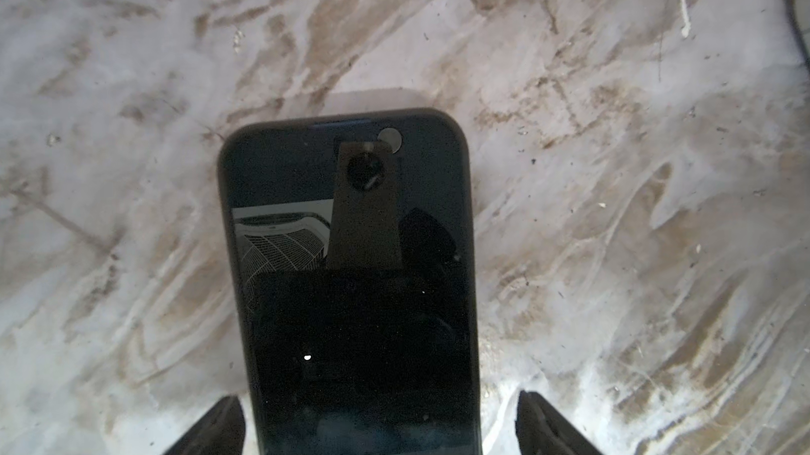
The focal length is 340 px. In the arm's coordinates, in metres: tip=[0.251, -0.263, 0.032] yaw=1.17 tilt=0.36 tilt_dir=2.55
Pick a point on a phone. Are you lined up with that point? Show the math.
Phone: pixel (346, 198)
Spot straight below the gripper: (375, 387)
Gap right in the picture ≈ -0.008 m
Gap up in the picture ≈ 0.057 m
Picture right, in the arm's axes = (cos(yaw), sin(yaw)) = (cos(1.17), sin(1.17)) = (0.390, 0.921)
Picture up, in the arm's axes = (-sin(yaw), cos(yaw)) = (-0.921, 0.390)
Move = gap right × picture right + gap up × picture up = -0.008 × (0.390, 0.921) + 0.057 × (-0.921, 0.390) = (-0.056, 0.015) m
New position = tip + move = (0.251, -0.263) + (-0.056, 0.015) = (0.195, -0.248) m
Length of the move = √((-0.056)² + 0.015²) = 0.058 m
Lined up (within 0.02 m)? 0.058 ≥ 0.02, so no
